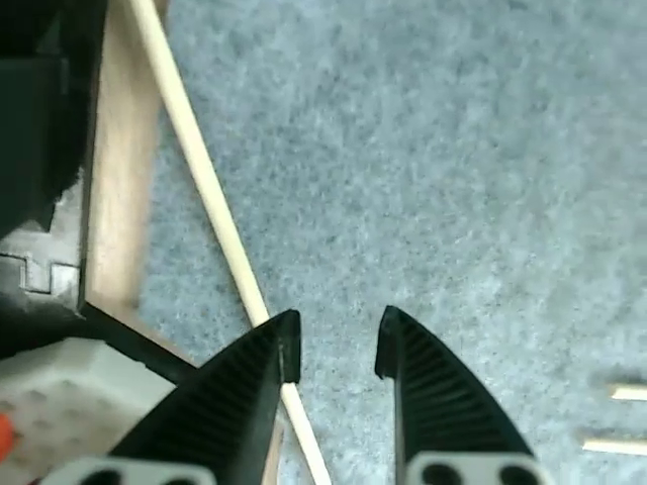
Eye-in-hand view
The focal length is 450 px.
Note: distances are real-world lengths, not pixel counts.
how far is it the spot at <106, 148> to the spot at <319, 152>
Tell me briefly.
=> That's roughly 2.4 in.
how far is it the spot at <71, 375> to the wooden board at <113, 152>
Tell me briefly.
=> That's roughly 2.5 in.
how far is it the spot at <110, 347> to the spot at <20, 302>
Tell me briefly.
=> That's roughly 1.1 in.
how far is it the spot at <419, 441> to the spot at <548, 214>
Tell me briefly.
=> That's roughly 3.8 in.
